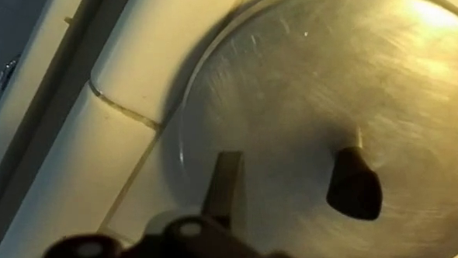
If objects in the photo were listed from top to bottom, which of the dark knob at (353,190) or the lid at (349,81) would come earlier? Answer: the lid
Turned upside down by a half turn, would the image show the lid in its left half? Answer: yes
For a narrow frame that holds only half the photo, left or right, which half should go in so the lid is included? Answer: right
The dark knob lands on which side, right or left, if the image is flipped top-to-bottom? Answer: right
